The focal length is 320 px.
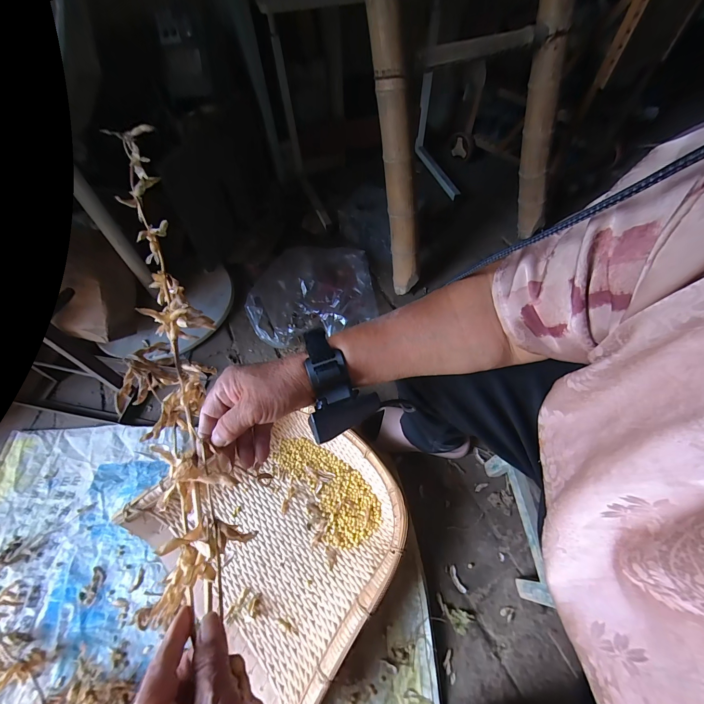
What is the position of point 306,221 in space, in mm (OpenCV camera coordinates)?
(-165, -472, 1156)

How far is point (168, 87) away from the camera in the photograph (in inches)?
40.01

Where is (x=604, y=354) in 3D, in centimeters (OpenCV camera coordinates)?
(15.2, 0.2, 19.2)

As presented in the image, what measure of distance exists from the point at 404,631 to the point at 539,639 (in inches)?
9.14

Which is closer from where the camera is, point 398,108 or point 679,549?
point 679,549

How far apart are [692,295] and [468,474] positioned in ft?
2.11

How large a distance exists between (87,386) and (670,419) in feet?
3.72

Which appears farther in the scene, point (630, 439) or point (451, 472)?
point (451, 472)

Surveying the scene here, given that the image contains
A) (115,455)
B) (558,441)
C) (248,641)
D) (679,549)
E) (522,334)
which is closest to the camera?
(679,549)

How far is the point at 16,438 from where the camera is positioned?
790 millimetres

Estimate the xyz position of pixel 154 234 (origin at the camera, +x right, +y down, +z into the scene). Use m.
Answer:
(-0.240, -0.143, 0.389)

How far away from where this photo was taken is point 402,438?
69.3 centimetres

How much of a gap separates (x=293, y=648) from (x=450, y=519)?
1.187 feet

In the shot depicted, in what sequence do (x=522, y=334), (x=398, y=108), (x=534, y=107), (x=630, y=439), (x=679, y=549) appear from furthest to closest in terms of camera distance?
(x=534, y=107)
(x=398, y=108)
(x=522, y=334)
(x=630, y=439)
(x=679, y=549)

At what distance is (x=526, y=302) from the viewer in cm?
25.8

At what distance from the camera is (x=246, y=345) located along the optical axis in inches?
35.49

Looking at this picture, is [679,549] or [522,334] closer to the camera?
[679,549]

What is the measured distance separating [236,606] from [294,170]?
129.2 cm

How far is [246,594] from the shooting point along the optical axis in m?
0.59

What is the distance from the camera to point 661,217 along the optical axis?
164 millimetres

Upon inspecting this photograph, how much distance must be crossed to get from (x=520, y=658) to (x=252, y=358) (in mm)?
827

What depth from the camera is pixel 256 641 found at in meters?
0.56

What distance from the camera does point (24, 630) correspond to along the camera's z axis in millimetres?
590
